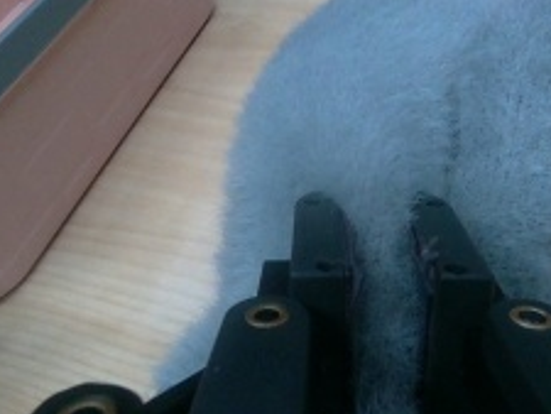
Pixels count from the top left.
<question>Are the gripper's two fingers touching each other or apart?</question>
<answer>The two fingers are apart, with a gap between them.</answer>
<question>Estimate the true distance between pixel (304, 317) and the point at (434, 101). I need it in cm. Digits only.</question>
<answer>7.5</answer>
<question>Answer this for the image: the point at (434, 101) closer to the camera than pixel (52, 199)?</question>
<answer>yep</answer>
<question>Farther one, pixel (304, 317) or pixel (464, 11)?</question>
<answer>pixel (464, 11)</answer>
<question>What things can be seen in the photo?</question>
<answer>A fuzzy blue-grey item, a pinkish box-like object, a wooden surface and a black gripper.</answer>
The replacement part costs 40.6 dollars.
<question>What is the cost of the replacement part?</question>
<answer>40.6 dollars</answer>
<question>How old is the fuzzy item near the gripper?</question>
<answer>The photo can't show how old the fuzzy item is.</answer>
